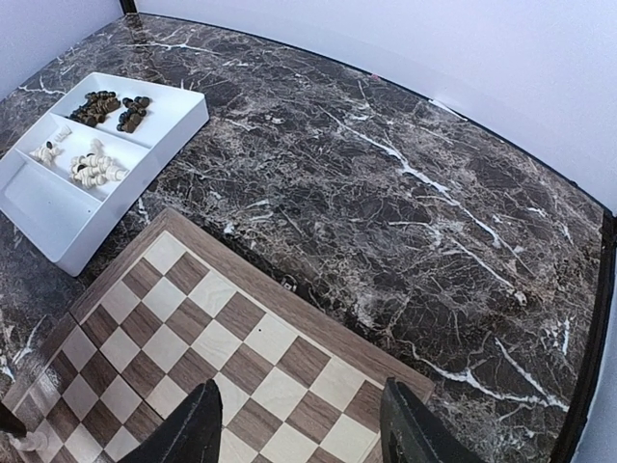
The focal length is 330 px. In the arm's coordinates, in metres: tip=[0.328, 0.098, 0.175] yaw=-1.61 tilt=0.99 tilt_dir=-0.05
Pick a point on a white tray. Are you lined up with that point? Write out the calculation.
White tray: pixel (39, 203)
Spot straight below the gripper: (298, 407)
Gap right in the picture ≈ -0.340 m
Gap up in the picture ≈ 0.207 m
Picture right, in the arm's axes = (cos(yaw), sin(yaw)) = (cos(-1.61), sin(-1.61)) = (-0.039, -0.999)
Picture up, in the arm's axes = (-sin(yaw), cos(yaw)) = (0.999, -0.039)
Move = gap right × picture right + gap up × picture up = -0.340 × (-0.039, -0.999) + 0.207 × (0.999, -0.039) = (0.220, 0.332) m
Target = tip + move = (0.328, 0.098) + (0.220, 0.332) = (0.548, 0.430) m
Length of the move = √(0.220² + 0.332²) = 0.398 m
Lined up (within 0.02 m)? 0.398 ≥ 0.02, so no
